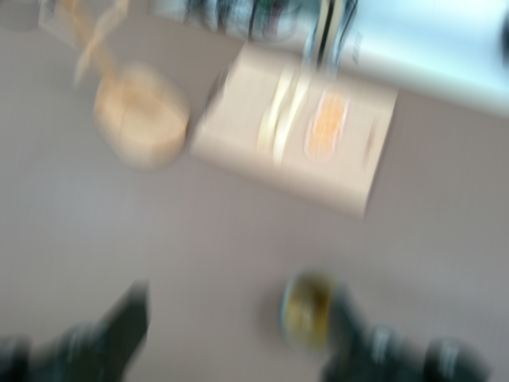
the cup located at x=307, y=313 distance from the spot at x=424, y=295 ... 18.3 cm.
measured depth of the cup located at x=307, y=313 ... 46.1 cm.
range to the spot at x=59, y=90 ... 63.4 cm.
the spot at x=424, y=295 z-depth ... 47.2 cm.
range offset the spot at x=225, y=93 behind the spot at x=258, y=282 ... 12.2 cm.
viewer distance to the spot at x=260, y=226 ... 51.7 cm.
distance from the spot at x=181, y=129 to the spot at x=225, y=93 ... 11.2 cm.
